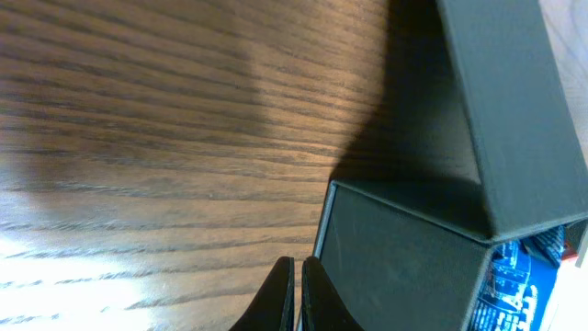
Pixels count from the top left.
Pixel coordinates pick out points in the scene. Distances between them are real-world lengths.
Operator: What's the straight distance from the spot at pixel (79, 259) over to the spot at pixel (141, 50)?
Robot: 7cm
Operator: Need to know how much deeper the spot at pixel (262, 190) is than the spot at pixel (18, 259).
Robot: 5cm
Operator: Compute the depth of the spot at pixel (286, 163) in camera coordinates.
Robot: 14cm
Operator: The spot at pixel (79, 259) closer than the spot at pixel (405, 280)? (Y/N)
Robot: Y
